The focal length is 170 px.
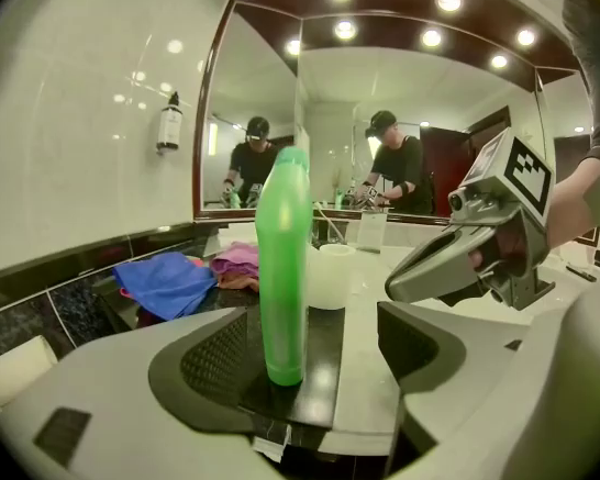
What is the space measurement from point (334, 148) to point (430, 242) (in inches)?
85.99

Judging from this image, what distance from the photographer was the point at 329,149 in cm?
195.7

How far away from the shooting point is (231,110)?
5.502ft

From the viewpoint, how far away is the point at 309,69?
115.9 cm

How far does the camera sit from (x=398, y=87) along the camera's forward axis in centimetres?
119.5

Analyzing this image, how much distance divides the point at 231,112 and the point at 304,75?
1.040 metres

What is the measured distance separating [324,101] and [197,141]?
6.547 ft

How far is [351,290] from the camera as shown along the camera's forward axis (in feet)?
1.106

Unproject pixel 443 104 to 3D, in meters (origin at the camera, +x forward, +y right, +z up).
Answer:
(1.189, 1.733, 1.610)

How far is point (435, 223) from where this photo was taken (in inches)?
22.03

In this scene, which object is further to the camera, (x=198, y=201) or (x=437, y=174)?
(x=437, y=174)

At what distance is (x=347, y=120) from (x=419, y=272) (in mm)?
2412

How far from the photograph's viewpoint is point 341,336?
22.7 centimetres

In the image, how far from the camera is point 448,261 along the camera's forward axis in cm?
10.0

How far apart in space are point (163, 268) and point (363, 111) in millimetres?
2498

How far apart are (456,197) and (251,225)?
572 mm

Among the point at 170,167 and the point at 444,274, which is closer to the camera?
the point at 444,274

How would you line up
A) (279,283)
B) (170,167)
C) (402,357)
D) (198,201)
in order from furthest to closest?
1. (198,201)
2. (170,167)
3. (279,283)
4. (402,357)

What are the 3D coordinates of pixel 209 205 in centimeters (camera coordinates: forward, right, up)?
(55.7, -33.1, 11.8)

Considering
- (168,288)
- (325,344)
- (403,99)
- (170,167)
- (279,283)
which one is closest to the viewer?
(279,283)

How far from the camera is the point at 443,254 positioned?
110 mm

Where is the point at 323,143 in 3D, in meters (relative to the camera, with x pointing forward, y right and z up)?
(1.936, 0.300, 1.268)

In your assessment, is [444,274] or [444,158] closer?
[444,274]
